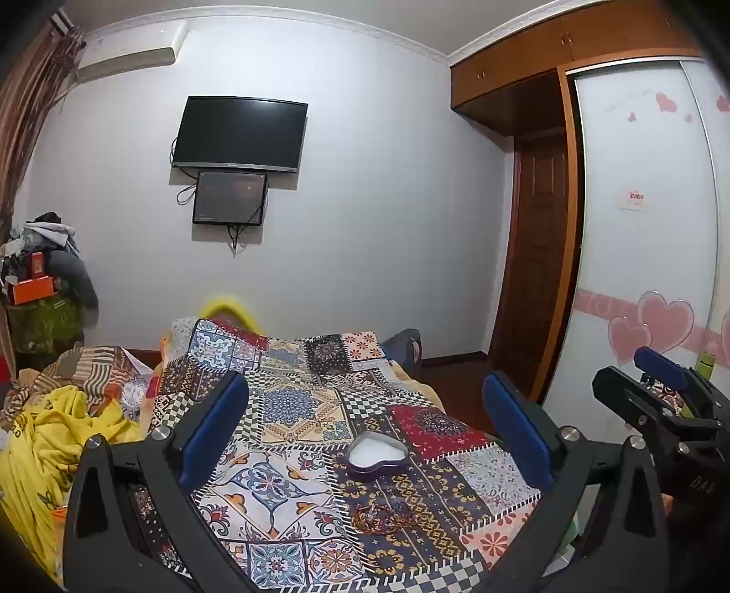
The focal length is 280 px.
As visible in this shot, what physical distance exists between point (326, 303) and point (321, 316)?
8.7 centimetres

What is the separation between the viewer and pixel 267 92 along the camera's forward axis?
1266 mm

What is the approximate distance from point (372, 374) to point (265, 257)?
38.16 inches

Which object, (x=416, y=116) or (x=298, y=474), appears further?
(x=416, y=116)

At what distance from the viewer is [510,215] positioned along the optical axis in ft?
6.763

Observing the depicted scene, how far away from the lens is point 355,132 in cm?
152.9

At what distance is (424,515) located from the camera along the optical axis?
0.934 ft

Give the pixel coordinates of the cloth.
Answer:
(50, 438)

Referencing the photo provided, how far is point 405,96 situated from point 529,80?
87.1 centimetres

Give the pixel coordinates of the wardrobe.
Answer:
(639, 228)

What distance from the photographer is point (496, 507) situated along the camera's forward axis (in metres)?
0.276

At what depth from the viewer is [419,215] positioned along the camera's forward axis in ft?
5.959

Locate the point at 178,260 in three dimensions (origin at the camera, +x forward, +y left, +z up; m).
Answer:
(1.303, 1.044, 0.193)

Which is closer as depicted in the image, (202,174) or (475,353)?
(202,174)

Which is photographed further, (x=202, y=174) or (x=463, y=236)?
(x=463, y=236)

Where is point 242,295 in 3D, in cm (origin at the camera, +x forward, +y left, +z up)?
(149.3, 70.5, -0.6)

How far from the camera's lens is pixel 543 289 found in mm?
1748

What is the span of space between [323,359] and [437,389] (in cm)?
121.1

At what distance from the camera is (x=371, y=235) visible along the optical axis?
1715 millimetres
